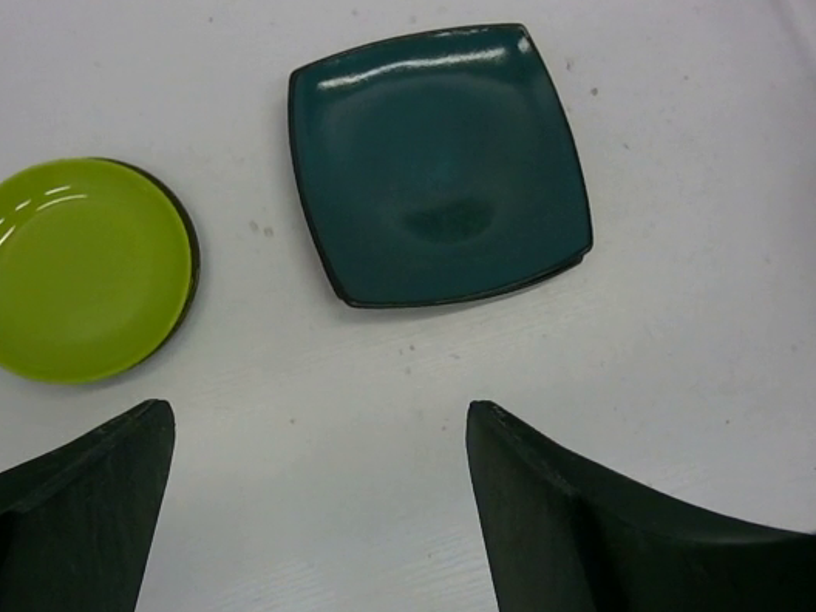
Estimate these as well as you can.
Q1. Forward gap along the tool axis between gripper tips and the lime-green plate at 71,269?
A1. approx. 0.211 m

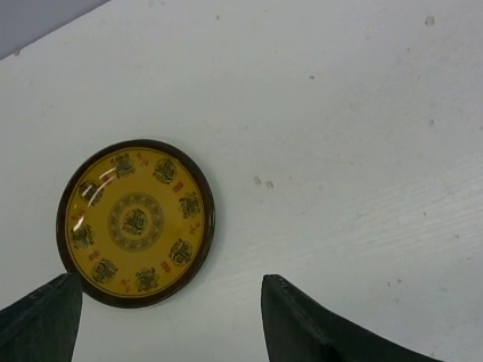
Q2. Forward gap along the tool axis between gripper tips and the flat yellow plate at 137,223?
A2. approx. 0.182 m

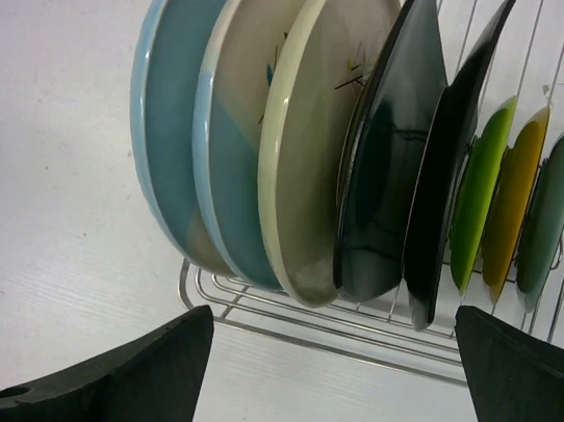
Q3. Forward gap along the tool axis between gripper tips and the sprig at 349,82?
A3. approx. 0.129 m

